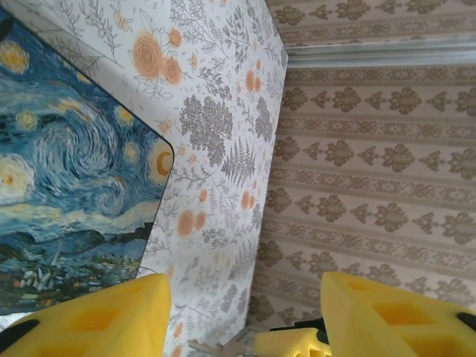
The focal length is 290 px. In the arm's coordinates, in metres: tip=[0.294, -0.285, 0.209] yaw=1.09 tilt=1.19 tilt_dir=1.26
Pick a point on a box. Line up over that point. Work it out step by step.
Box: pixel (67, 186)
Where the gripper would land: (16, 226)
Offset right in the picture ≈ 0.029 m
Offset up in the picture ≈ 0.012 m
Picture right, in the arm's axes = (cos(yaw), sin(yaw)) = (cos(1.09), sin(1.09)) = (0.462, 0.887)
Picture up, in the arm's axes = (-sin(yaw), cos(yaw)) = (-0.887, 0.462)
Move = offset right × picture right + offset up × picture up = 0.029 × (0.462, 0.887) + 0.012 × (-0.887, 0.462) = (0.003, 0.031) m
Target = tip + move = (0.294, -0.285) + (0.003, 0.031) = (0.297, -0.254) m
Distance to move = √(0.003² + 0.031²) = 0.031 m
Lined up already (within 0.02 m)? 0.031 ≥ 0.02, so no
